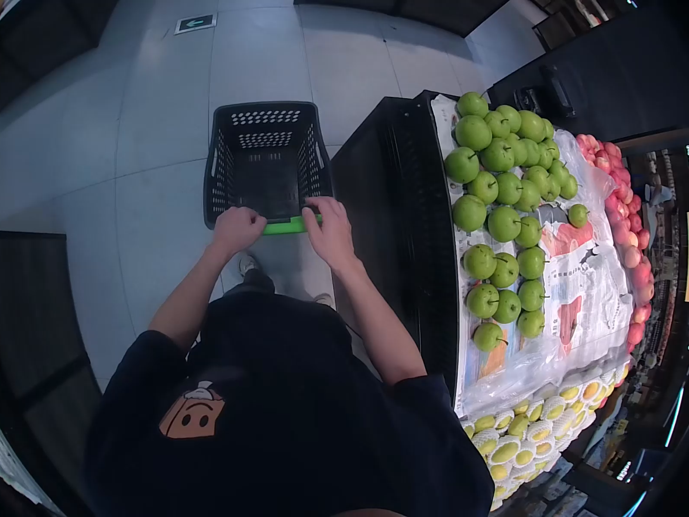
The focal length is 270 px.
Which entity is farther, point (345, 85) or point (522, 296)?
point (345, 85)

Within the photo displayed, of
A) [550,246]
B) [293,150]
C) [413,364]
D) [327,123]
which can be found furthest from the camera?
[327,123]

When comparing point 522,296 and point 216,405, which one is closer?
point 216,405

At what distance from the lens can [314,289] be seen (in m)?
1.416

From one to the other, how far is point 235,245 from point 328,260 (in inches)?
6.58

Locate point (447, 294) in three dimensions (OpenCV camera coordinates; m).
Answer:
(0.221, 0.078, 0.538)

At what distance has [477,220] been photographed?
1.551 ft

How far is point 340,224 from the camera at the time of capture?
1.524 feet

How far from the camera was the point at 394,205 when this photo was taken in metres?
0.655

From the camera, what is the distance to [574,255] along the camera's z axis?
0.530m

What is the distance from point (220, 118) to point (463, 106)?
77.6cm

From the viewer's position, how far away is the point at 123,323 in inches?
40.97

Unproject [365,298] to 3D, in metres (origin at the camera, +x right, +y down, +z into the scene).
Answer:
(0.035, 0.065, 0.433)

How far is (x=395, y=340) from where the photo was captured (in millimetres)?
392

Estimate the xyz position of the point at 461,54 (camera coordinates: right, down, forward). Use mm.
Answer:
(1073, -1738, 1650)

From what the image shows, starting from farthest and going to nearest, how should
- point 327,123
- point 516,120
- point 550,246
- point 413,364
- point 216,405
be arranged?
point 327,123
point 550,246
point 516,120
point 413,364
point 216,405

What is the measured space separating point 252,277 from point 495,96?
2.297 m

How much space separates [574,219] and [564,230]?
98 mm

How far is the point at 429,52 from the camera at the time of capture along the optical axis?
1552 millimetres

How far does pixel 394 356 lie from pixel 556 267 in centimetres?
54.5

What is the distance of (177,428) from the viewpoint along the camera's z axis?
0.153 metres

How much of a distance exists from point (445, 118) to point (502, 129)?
0.141 meters

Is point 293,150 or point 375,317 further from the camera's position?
point 293,150
